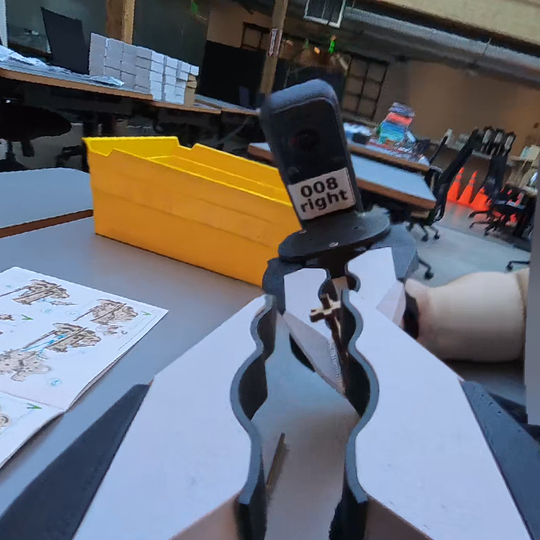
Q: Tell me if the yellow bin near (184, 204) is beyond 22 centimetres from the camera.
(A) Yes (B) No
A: (A)
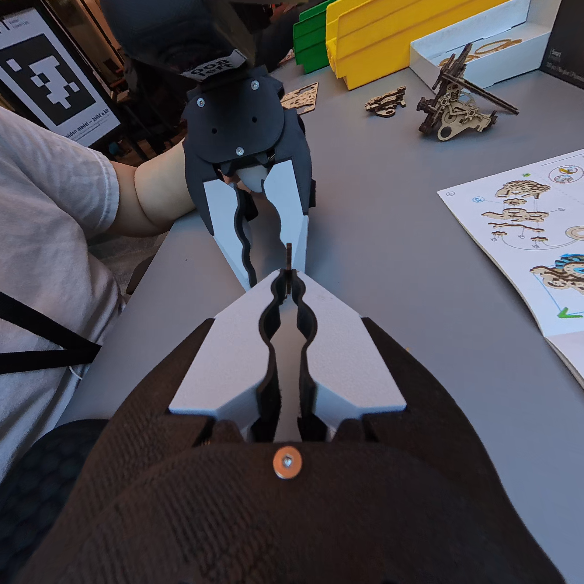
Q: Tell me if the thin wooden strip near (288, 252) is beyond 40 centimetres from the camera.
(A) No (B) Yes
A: (A)
